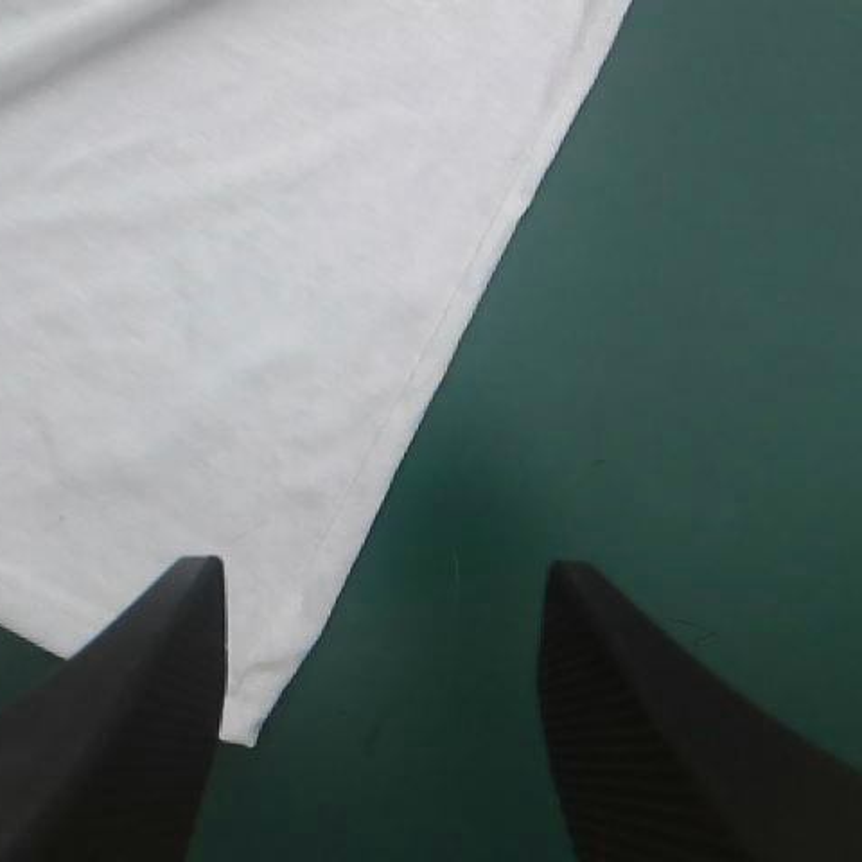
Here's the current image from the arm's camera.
The T-shirt at column 144, row 270 sideways from the fingers: how far? Reply in plain English.
Answer: 8.0 cm left, approximately.
How far forward of the tool tip is the T-shirt at column 144, row 270, along the tool axis? Reply in plain English.
Answer: Approximately 19.3 cm.
